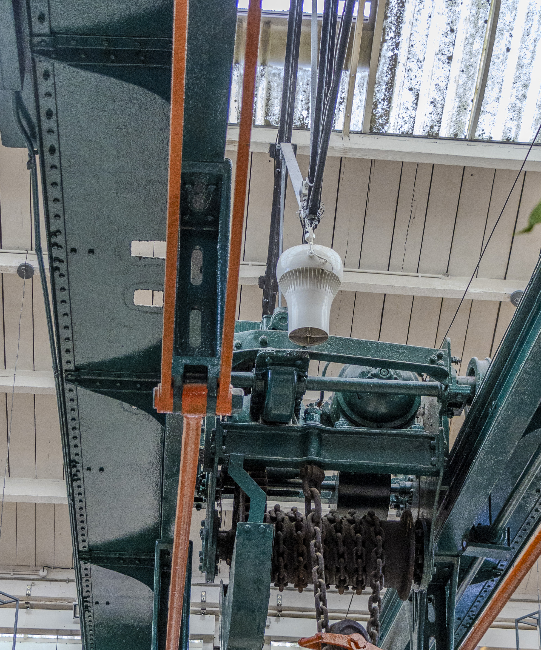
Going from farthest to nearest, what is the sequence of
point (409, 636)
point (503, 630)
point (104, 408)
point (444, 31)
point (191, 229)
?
point (503, 630) → point (444, 31) → point (409, 636) → point (104, 408) → point (191, 229)

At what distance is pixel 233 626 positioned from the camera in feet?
19.3

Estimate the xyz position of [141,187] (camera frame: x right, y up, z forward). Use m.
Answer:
(-0.62, 0.65, 4.52)

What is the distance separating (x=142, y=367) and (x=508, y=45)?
312 inches

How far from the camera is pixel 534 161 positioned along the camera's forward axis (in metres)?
11.8

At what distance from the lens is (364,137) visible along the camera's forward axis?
11.9 m

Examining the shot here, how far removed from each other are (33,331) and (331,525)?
26.9 ft

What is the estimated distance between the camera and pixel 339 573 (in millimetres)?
6139

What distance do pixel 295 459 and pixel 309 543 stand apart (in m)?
0.53

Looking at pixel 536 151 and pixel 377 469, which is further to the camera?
pixel 536 151

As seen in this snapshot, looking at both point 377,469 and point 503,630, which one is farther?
point 503,630

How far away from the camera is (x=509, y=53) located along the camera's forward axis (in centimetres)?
1154

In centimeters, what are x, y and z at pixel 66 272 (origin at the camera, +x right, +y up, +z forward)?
(-105, 27, 486)

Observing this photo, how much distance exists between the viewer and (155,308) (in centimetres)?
510

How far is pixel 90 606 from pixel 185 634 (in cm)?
96

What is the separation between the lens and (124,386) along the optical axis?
546 centimetres

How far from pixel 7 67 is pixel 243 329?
2.63m

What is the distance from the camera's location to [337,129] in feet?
38.9

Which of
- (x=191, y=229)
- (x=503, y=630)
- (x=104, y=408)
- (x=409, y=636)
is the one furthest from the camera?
(x=503, y=630)

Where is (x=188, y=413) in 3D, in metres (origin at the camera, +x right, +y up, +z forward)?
(-0.37, -0.39, 4.17)

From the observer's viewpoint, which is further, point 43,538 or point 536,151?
point 43,538

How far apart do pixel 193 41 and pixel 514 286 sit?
959 cm

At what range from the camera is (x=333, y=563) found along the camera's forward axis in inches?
241
